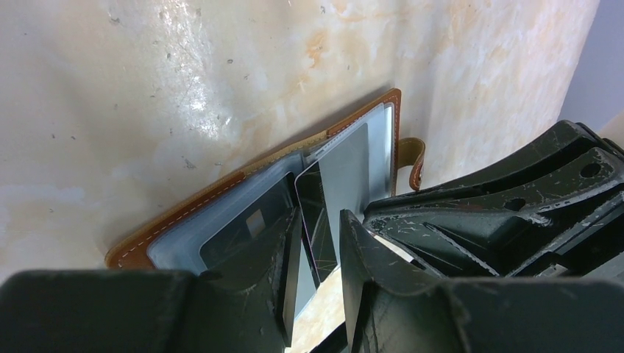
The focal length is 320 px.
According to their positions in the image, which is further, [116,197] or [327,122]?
[327,122]

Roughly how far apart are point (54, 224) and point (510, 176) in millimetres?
200

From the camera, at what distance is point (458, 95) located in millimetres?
246

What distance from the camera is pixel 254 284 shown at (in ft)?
0.215

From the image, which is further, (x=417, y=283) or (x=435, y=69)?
(x=435, y=69)

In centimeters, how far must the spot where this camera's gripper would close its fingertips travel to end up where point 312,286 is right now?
5.4

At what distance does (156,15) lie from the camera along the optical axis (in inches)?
3.67

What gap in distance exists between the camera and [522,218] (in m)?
0.162

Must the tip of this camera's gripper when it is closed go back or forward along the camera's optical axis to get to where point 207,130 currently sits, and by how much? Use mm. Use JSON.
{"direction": "back", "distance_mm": 32}

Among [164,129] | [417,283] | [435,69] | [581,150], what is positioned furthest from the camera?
[435,69]

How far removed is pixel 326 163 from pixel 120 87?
0.286ft

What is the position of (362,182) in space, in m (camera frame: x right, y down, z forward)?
(0.026, 0.003, 0.181)

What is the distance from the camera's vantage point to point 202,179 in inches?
4.85

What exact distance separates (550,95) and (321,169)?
0.448 metres

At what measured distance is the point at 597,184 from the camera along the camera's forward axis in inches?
5.31

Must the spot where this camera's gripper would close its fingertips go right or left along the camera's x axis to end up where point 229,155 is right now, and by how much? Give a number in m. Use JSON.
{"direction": "left", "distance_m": 0.035}

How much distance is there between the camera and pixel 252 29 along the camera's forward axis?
11.5 cm

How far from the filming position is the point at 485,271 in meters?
0.178

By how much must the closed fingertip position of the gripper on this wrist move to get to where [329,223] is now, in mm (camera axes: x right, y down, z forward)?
(6, 6, 21)

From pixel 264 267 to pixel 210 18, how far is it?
0.081 metres

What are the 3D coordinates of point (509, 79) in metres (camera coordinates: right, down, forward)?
(0.187, -0.095, 0.307)

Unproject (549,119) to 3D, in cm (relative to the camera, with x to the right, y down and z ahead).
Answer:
(35.8, -8.8, 48.5)

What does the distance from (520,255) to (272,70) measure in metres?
0.155

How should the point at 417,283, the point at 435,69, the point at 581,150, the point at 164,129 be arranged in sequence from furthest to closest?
the point at 435,69 → the point at 581,150 → the point at 164,129 → the point at 417,283

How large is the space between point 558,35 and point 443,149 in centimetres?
24.7

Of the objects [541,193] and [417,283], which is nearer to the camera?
[417,283]

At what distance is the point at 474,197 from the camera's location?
17.0cm
